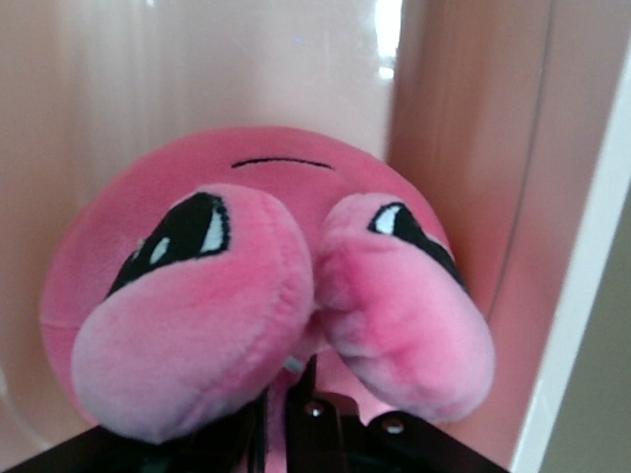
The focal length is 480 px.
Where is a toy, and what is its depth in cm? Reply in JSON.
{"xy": [248, 250], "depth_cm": 10.5}
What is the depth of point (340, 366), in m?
0.137
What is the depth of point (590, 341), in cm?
33.4
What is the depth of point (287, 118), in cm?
26.4
